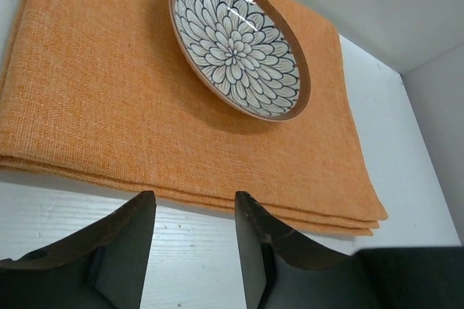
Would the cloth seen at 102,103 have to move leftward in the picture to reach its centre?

No.

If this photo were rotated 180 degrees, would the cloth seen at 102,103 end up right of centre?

Yes.

